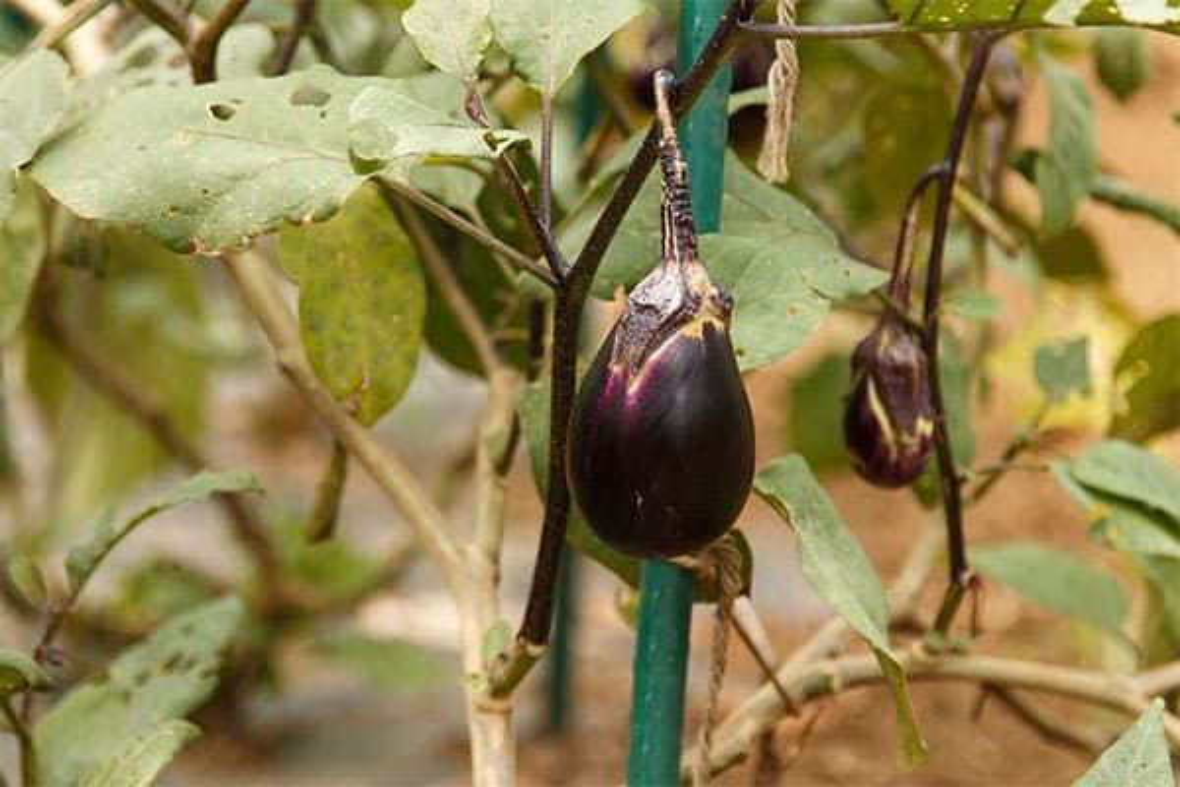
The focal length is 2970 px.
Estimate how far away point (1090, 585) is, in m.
1.463
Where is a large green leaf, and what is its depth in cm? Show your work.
Position in the image: (211, 158)
Edge pixels: (34, 178), (345, 138)
Size in pixels = sqrt((345 - 34)^2 + (178 - 138)^2) = 314 px
Physical size ≈ 11.1 cm
Depth = focal length * physical size / size in pixels = 2970 * 11.1 / 314 = 105.0 cm
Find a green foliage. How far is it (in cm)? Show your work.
Position in the image: (840, 575)
Edge pixels: (777, 461), (923, 756)
Size in pixels = sqrt((923 - 777)^2 + (756 - 461)^2) = 329 px
Physical size ≈ 11.9 cm
Depth = focal length * physical size / size in pixels = 2970 * 11.9 / 329 = 107.4 cm
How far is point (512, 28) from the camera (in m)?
1.033
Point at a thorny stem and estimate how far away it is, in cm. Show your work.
Position in the image: (935, 323)
Edge pixels: (941, 630), (976, 34)
Size in pixels = sqrt((976 - 941)^2 + (630 - 34)^2) = 597 px
Physical size ≈ 24.9 cm
Depth = focal length * physical size / size in pixels = 2970 * 24.9 / 597 = 123.9 cm
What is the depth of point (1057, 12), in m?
0.938
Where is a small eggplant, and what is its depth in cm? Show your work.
Position in the image: (665, 398)
Edge pixels: (653, 555), (669, 75)
Size in pixels = sqrt((669 - 653)^2 + (555 - 75)^2) = 480 px
Physical size ≈ 15.5 cm
Depth = focal length * physical size / size in pixels = 2970 * 15.5 / 480 = 95.9 cm
